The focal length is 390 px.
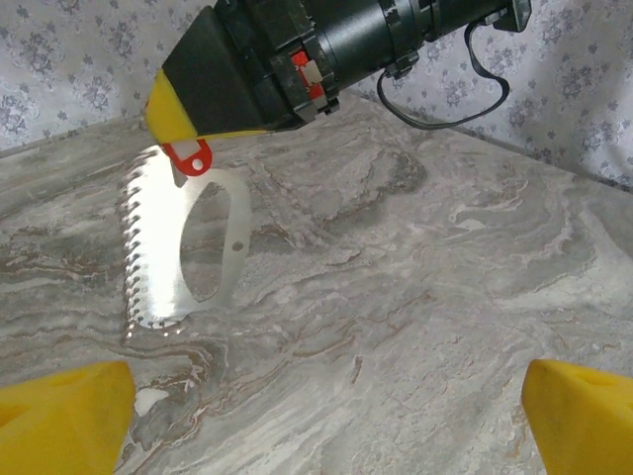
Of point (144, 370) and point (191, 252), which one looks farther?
point (191, 252)

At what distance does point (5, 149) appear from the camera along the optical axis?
509mm

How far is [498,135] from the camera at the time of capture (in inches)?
26.73

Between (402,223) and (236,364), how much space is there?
239 millimetres

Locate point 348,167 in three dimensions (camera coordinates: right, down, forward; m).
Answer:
(0.037, -0.094, 0.520)

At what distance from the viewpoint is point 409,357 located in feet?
1.00

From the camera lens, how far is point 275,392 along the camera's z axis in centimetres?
27.4

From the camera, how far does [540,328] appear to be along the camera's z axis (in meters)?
0.34

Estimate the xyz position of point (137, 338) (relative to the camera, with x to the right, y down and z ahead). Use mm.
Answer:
(-142, 78, 299)

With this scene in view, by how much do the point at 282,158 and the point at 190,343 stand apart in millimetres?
300

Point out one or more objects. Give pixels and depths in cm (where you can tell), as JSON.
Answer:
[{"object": "flat silvery toothed key", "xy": [178, 248]}, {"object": "grey marbled tabletop", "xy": [414, 278], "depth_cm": 37.1}]

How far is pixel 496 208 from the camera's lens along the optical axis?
472 mm

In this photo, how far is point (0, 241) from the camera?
1.209 feet

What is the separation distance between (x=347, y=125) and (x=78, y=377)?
1.936 ft

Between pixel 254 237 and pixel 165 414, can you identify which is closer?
pixel 165 414

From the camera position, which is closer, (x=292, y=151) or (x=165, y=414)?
(x=165, y=414)

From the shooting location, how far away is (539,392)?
87mm

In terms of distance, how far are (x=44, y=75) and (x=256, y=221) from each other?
1.212 feet
